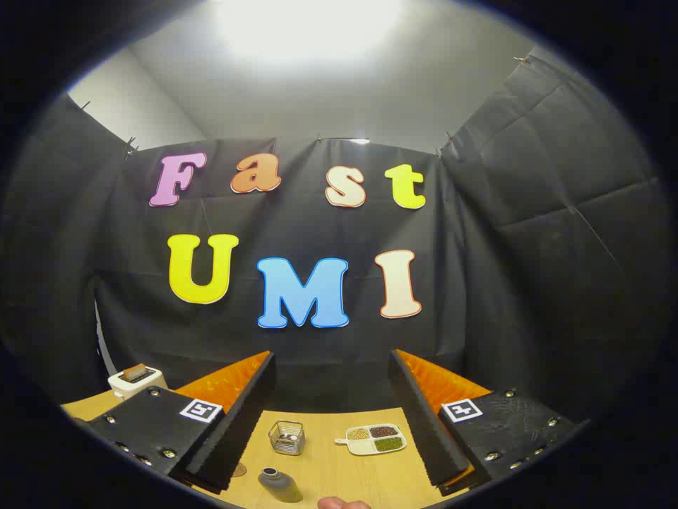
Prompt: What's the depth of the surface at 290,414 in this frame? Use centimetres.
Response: Roughly 60.7 cm

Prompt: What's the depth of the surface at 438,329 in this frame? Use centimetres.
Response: Roughly 82.3 cm

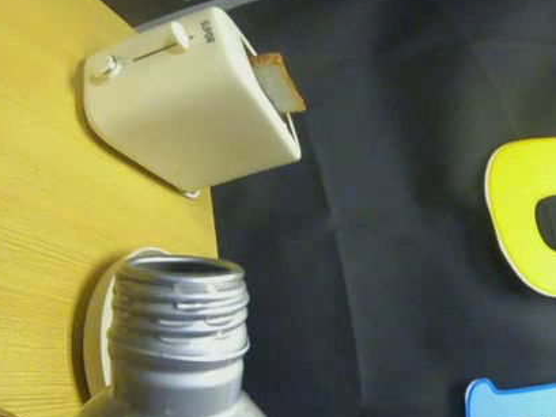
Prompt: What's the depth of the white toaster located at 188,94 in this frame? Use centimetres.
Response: Roughly 40.0 cm

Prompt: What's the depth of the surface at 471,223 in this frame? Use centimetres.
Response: Roughly 65.4 cm

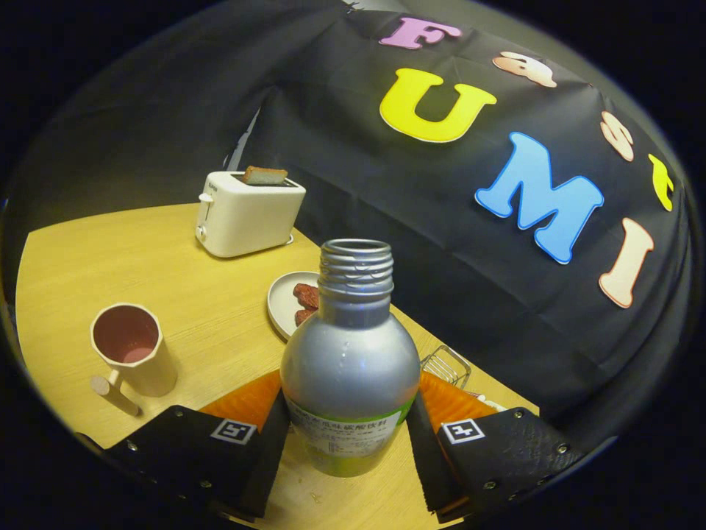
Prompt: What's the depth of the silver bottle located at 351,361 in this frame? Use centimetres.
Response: Roughly 8.4 cm

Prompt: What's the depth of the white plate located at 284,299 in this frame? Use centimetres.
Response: Roughly 42.8 cm

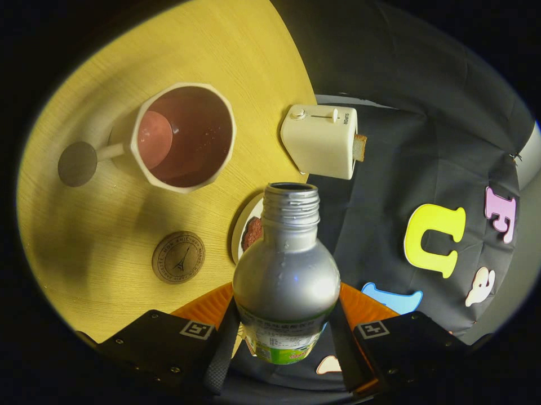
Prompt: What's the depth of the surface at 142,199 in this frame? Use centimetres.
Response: Roughly 18.5 cm

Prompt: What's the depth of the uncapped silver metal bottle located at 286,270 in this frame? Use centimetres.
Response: Roughly 8.6 cm

